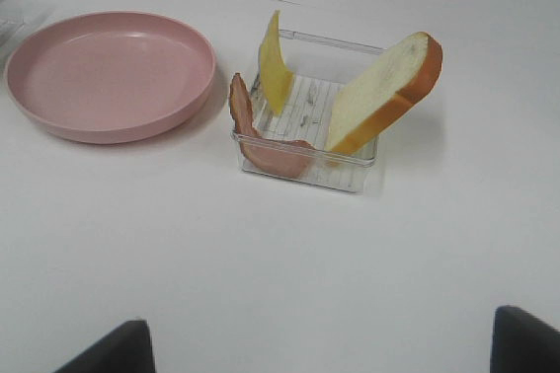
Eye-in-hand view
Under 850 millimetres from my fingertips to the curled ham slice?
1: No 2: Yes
2

